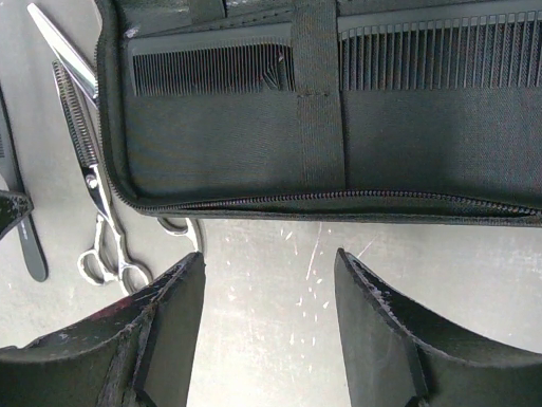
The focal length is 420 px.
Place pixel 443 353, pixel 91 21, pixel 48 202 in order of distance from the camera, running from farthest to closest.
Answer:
pixel 48 202
pixel 91 21
pixel 443 353

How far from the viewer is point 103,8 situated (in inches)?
7.90

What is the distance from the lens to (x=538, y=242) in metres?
0.162

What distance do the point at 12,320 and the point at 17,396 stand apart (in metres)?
0.367

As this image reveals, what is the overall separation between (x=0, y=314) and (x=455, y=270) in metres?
0.365

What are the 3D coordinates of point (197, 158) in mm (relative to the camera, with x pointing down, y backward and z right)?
(-22, -200, -35)

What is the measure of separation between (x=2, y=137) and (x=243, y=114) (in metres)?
0.194

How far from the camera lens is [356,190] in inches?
6.56

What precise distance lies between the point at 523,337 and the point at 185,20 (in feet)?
0.672

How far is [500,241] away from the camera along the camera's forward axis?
0.168m

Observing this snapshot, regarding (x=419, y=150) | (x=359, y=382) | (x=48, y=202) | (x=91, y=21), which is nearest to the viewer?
(x=359, y=382)

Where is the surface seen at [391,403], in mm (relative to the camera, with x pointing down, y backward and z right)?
(38, -78, 23)

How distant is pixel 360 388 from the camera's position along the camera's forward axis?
0.345 ft

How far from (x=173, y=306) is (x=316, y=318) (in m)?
0.131

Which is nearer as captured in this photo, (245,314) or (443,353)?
(443,353)

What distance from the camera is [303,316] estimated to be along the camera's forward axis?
0.221 metres

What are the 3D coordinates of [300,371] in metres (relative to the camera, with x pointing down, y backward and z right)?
(0.095, -0.234, 0.017)

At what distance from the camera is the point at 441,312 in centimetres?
18.8

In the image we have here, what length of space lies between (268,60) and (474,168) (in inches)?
3.65

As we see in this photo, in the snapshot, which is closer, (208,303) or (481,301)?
(481,301)

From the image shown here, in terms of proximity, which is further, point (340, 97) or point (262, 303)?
point (262, 303)

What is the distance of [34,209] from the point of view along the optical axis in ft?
0.954

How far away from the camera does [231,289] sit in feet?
0.776
